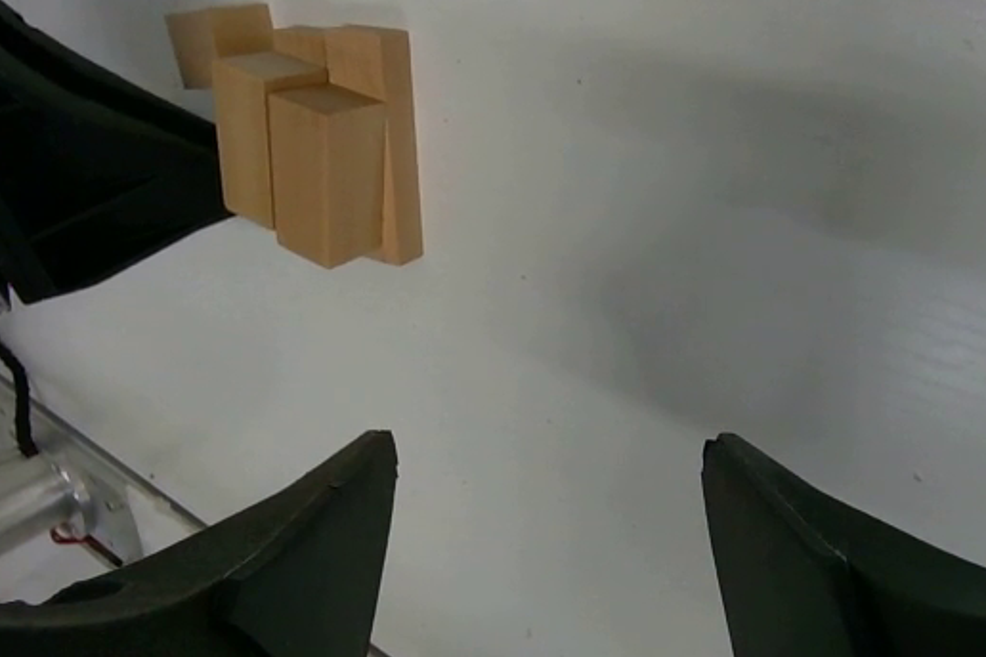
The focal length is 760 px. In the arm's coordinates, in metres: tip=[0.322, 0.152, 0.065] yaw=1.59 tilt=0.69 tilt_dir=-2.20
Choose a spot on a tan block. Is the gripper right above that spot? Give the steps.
Tan block: at (207, 35)
Going straight down, the gripper lands at: (711, 304)
Gap right in the image ≈ -0.171 m
Gap up in the image ≈ 0.066 m
Image right, in the arm's axes = (cos(yaw), sin(yaw)) = (cos(1.59), sin(1.59)) = (-0.019, 1.000)
Image up, in the arm's axes = (-sin(yaw), cos(yaw)) = (-1.000, -0.019)
Move = gap right · image right + gap up · image up = -0.171 · (-0.019, 1.000) + 0.066 · (-1.000, -0.019) = (-0.063, -0.172) m
New position = tip + move = (0.322, 0.152) + (-0.063, -0.172) = (0.259, -0.020) m
Distance to move = √((-0.063)² + (-0.172)²) = 0.183 m
Lined up (within 0.02 m)? 0.183 ≥ 0.02, so no
